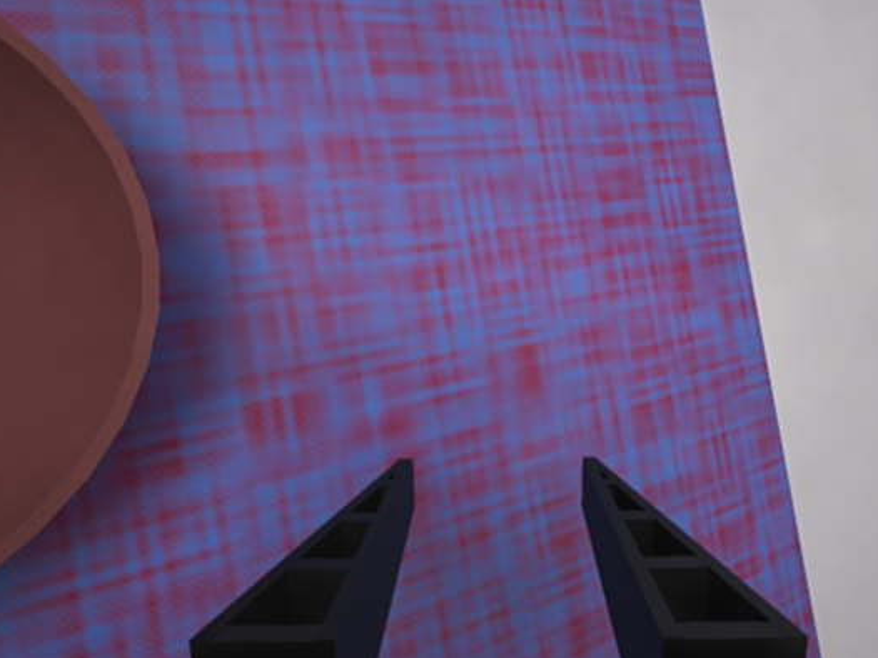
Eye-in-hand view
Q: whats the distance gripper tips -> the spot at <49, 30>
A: 6.3in
